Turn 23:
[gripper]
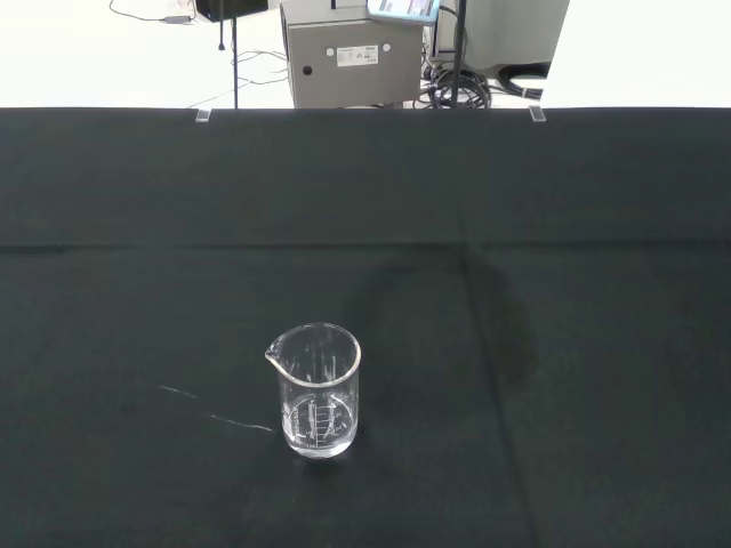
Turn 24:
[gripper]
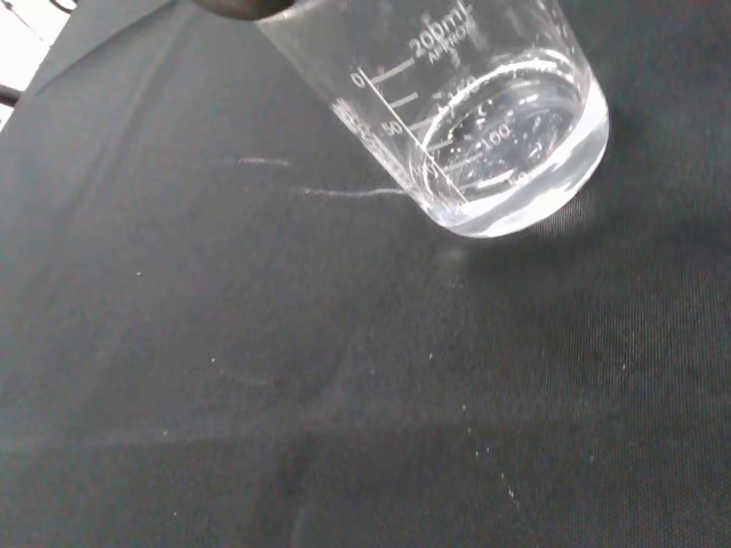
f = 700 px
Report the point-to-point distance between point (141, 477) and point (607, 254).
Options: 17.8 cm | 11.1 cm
17.8 cm
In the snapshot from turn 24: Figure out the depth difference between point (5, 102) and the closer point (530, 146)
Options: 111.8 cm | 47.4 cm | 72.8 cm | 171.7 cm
47.4 cm
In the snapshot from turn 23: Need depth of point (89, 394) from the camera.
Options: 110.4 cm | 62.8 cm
62.8 cm
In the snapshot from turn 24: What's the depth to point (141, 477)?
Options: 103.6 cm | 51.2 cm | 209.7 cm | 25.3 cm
25.3 cm
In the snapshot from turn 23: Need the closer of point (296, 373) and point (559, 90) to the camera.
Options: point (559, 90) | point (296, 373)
point (296, 373)
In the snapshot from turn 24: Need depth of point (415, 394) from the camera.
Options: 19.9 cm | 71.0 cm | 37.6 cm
19.9 cm
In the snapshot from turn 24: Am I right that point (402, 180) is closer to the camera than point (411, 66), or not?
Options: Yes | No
No
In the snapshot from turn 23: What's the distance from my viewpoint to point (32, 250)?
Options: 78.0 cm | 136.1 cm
78.0 cm
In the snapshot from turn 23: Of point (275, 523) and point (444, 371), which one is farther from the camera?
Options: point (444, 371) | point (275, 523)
point (444, 371)
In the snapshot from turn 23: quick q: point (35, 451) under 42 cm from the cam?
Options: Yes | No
No
